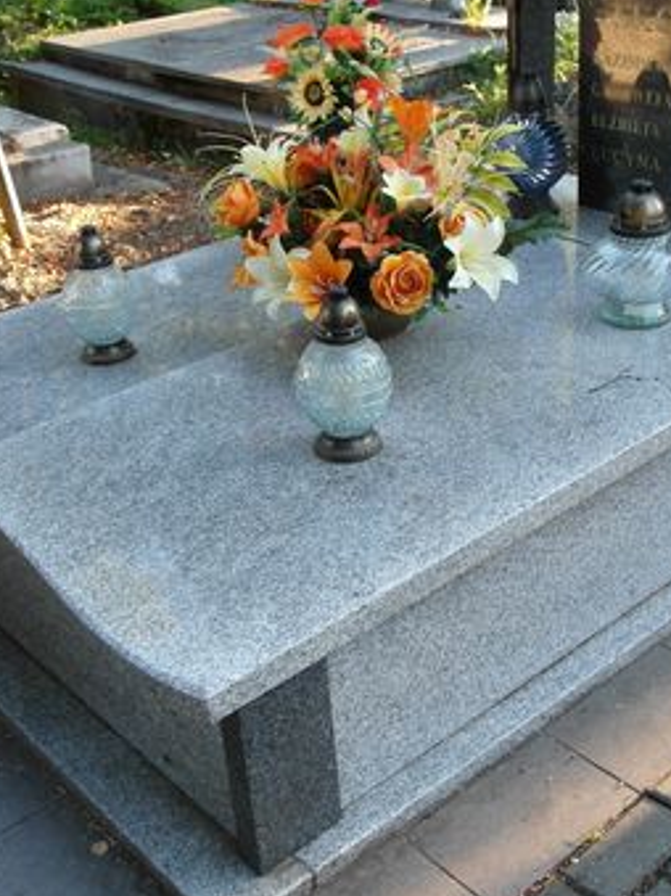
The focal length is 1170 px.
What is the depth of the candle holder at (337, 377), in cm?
186.3
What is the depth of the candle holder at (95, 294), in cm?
224.3
